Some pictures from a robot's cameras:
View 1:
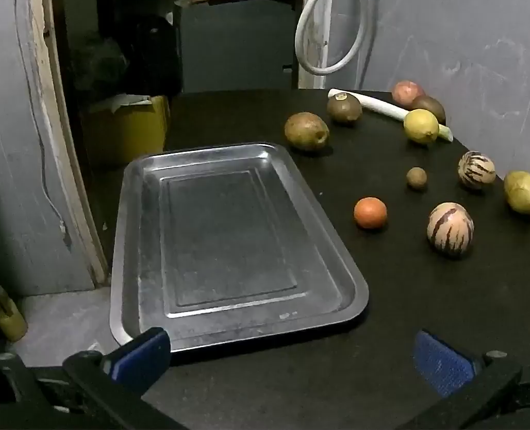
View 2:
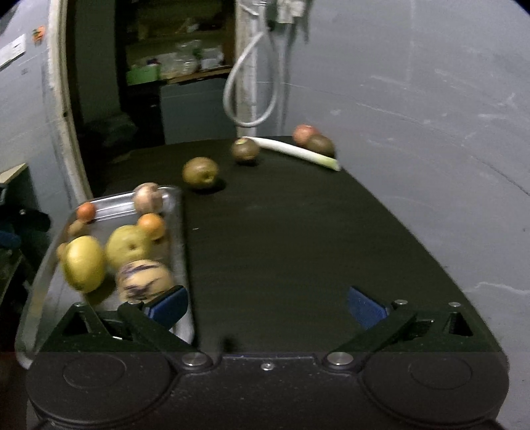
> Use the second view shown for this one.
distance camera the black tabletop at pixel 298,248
29.4 centimeters
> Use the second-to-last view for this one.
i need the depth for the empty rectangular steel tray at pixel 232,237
38.4 centimeters
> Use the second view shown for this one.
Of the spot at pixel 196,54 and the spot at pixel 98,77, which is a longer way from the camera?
the spot at pixel 196,54
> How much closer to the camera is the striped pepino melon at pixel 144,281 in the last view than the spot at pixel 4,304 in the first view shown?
86.7 centimeters
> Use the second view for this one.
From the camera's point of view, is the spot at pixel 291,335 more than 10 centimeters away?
yes
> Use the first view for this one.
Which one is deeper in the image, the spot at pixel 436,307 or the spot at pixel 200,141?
the spot at pixel 200,141
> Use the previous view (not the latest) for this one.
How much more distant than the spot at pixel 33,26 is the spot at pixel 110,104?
97.3 centimeters
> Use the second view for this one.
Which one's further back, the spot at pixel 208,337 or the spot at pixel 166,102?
the spot at pixel 166,102
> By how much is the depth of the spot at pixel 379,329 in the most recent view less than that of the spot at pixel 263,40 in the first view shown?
122.7 centimeters
